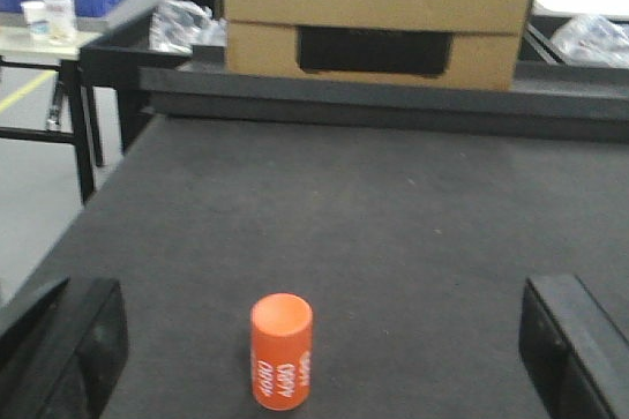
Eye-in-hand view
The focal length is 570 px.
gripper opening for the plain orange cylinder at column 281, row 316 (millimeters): 45
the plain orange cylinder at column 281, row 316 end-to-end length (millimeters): 90
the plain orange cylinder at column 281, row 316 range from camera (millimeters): 428
